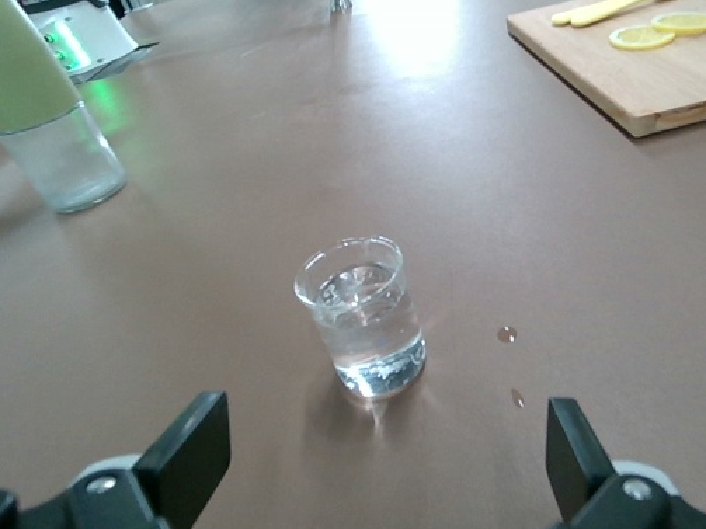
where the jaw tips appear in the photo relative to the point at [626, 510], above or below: above
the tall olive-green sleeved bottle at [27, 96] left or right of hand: left
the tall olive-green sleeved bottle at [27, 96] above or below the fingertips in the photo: above
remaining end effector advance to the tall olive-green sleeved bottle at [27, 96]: 29.4 cm
